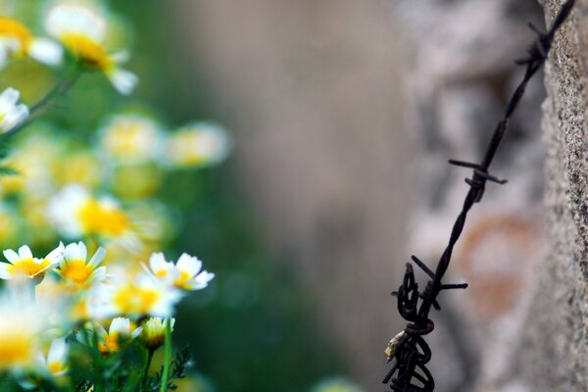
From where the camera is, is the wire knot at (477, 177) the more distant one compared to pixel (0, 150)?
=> no
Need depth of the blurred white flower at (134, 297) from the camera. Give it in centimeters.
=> 62 centimeters, roughly.
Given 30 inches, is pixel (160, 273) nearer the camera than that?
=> yes
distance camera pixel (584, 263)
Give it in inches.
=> About 26 inches from the camera.
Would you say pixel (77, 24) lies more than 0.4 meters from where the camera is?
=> yes
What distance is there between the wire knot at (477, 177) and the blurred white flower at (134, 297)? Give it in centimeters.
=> roughly 19 centimeters
